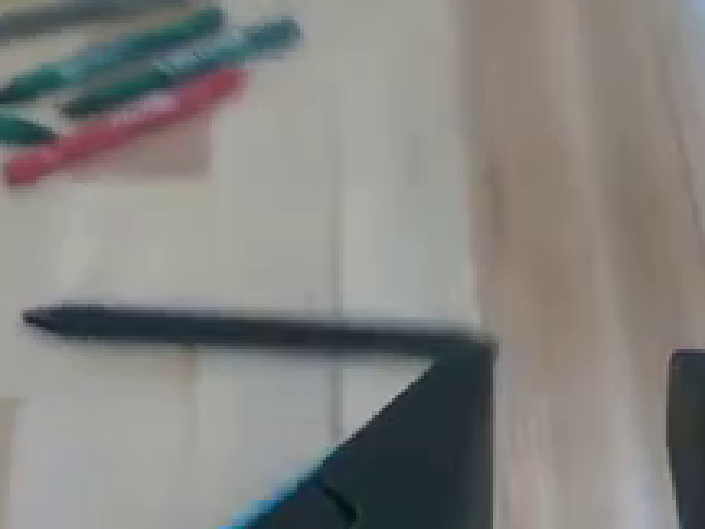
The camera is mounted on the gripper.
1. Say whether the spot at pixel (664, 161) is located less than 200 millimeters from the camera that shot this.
No
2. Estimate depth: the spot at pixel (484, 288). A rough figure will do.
Approximately 34 centimeters.
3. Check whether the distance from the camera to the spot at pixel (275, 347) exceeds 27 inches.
No
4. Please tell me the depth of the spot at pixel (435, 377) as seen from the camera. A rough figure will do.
10 centimeters, roughly.
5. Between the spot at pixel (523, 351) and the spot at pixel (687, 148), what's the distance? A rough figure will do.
Around 10 centimeters, point to point.
